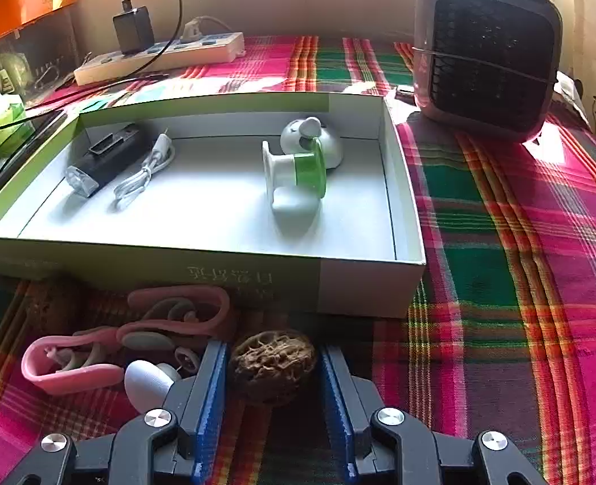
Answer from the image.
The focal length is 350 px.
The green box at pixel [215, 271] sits 0.13 m from the camera.
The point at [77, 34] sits 0.49 m from the camera.
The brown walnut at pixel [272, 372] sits 0.10 m from the camera.
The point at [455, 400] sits 0.12 m from the camera.
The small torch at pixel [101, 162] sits 0.20 m from the camera.
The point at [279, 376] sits 0.10 m from the camera.
